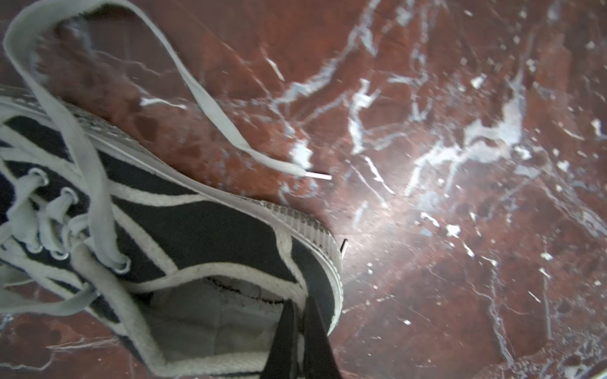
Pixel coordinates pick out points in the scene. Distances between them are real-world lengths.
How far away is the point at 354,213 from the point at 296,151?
0.194ft

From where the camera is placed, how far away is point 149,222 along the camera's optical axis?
0.098 meters

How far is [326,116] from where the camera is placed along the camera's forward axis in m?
0.136

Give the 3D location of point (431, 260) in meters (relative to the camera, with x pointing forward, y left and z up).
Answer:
(0.165, -0.100, -0.052)

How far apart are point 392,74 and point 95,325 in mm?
286

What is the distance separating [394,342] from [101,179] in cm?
23.3

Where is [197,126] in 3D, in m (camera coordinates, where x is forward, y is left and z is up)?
(0.136, 0.067, 0.037)

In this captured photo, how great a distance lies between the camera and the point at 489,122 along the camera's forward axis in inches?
5.49

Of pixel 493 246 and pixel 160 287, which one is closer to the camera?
pixel 160 287

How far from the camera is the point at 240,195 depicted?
0.148 metres

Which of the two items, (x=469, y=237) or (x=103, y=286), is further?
(x=469, y=237)

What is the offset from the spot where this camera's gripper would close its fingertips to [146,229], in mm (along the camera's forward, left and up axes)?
(3, 70, 34)

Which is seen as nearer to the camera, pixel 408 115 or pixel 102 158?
pixel 102 158

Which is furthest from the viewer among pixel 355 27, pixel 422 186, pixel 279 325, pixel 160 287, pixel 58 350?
pixel 58 350

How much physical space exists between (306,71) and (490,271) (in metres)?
0.199

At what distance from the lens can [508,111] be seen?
0.138 meters

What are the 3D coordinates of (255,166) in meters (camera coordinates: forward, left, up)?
(0.143, 0.031, 0.014)

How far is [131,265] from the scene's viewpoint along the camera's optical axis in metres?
0.096

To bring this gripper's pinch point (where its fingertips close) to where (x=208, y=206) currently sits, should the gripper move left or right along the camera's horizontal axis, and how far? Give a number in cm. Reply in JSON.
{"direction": "left", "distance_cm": 4.5}

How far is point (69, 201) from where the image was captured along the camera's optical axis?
0.103 metres

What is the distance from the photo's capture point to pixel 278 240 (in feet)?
0.322

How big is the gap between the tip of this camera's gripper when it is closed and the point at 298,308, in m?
0.009

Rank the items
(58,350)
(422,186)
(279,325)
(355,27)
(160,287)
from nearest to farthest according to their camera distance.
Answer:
(279,325), (160,287), (355,27), (422,186), (58,350)

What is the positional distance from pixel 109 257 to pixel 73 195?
0.036 m

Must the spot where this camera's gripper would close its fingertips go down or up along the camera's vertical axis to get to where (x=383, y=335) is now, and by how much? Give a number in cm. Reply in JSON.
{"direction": "down", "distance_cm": 6.7}

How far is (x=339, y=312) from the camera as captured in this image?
0.399ft

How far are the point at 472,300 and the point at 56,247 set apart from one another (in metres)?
0.278
